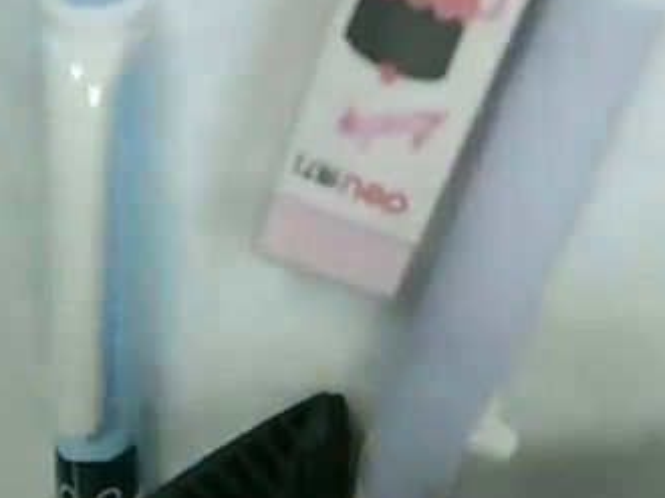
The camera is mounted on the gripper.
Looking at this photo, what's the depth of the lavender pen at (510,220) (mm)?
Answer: 103 millimetres
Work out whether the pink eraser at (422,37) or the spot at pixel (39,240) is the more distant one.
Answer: the spot at pixel (39,240)
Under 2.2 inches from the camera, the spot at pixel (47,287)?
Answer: no
